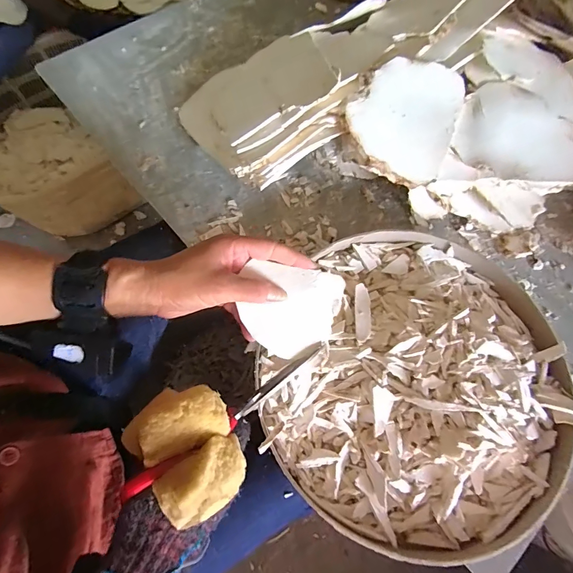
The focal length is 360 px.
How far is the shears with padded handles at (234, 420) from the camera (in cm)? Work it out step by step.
Edges: (121, 497), (320, 349)
Physical size ≈ 18.0 cm
Apparent size = sqrt((320 - 121)^2 + (497 - 349)^2) = 248 px
Depth = focal length * physical size / apparent size = 360 * 18.0 / 248 = 26.1 cm
